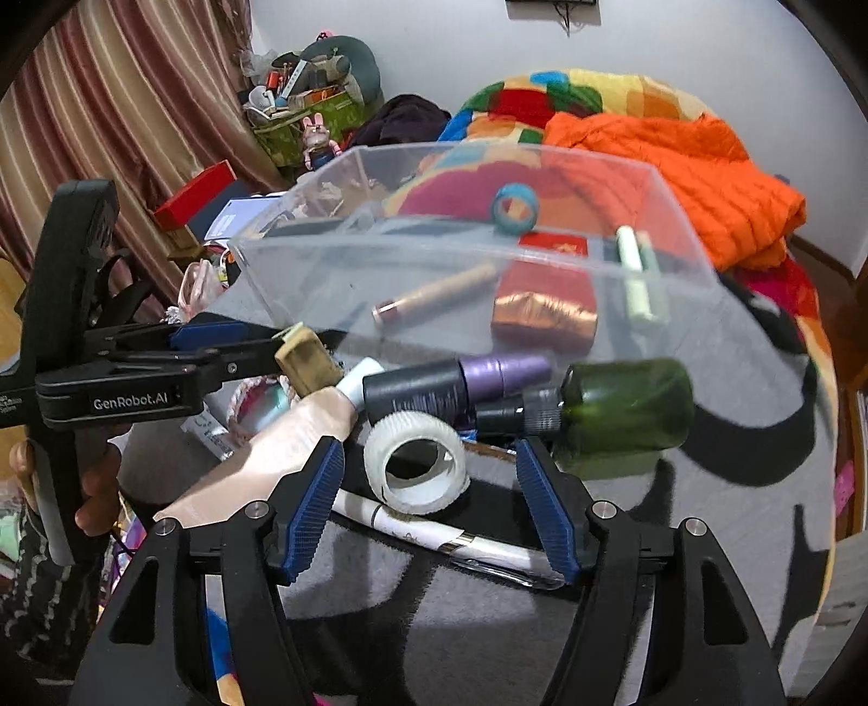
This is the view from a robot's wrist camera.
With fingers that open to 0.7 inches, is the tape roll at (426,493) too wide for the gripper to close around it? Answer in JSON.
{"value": true}
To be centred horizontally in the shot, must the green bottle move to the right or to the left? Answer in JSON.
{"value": "left"}
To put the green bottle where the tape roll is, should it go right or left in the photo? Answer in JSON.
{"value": "left"}
